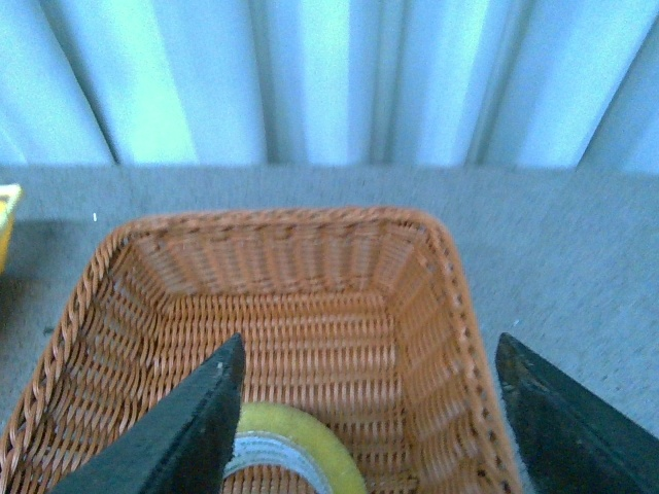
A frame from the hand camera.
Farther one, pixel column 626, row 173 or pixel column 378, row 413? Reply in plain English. Between pixel column 378, row 413 and pixel column 626, row 173, the one that lies farther from the camera is pixel column 626, row 173.
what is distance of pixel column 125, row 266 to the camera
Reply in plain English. The camera sees pixel column 125, row 266 at a depth of 0.293 m.
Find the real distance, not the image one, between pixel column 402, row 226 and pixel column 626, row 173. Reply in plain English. Between pixel column 402, row 226 and pixel column 626, row 173, the distance is 0.335 m.
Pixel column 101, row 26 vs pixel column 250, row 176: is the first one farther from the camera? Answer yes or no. No
